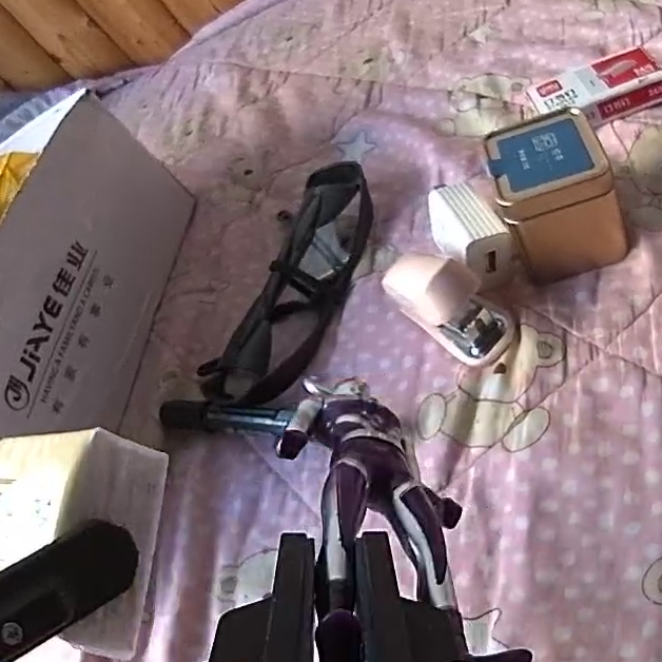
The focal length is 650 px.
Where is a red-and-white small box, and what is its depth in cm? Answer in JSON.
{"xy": [623, 81], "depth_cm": 26.7}
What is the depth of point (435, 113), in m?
0.362
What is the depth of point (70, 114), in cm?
35.4
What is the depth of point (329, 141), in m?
0.403
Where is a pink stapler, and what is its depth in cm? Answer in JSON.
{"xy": [435, 291], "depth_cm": 24.0}
